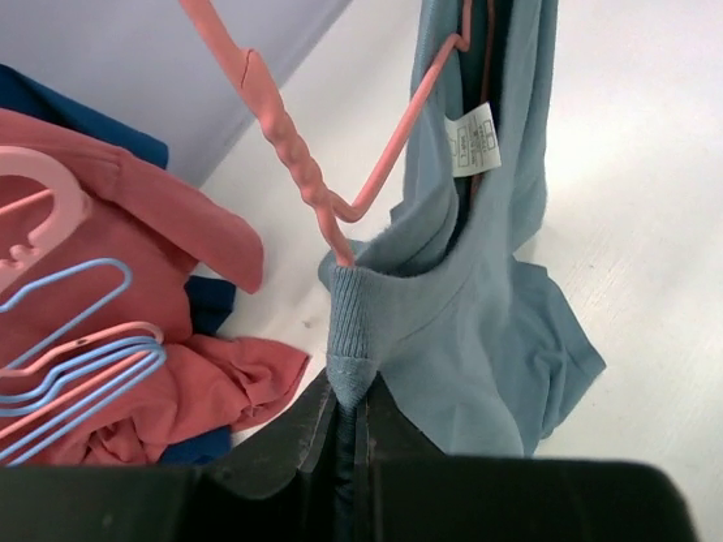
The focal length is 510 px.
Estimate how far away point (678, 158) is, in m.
0.524
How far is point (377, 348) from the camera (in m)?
0.125
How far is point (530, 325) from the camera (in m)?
0.484
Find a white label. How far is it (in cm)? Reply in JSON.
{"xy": [472, 137], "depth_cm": 20.1}
